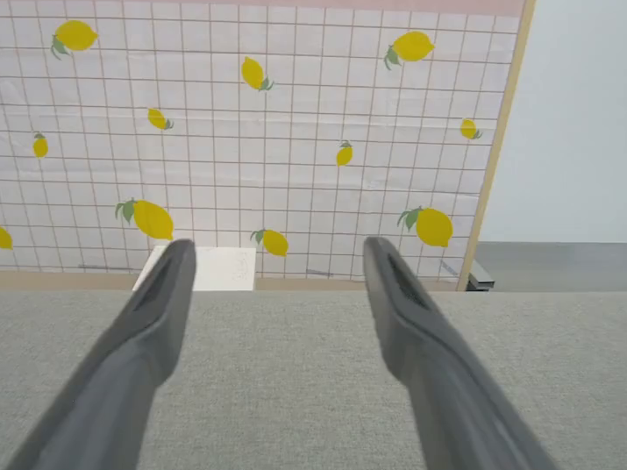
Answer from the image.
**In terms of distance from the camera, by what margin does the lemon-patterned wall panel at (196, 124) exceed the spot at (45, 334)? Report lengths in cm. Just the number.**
45.5

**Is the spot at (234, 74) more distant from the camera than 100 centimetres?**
No.

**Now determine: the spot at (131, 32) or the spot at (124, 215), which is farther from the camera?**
spot at (124, 215)

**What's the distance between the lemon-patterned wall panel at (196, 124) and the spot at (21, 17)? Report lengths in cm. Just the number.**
34.1

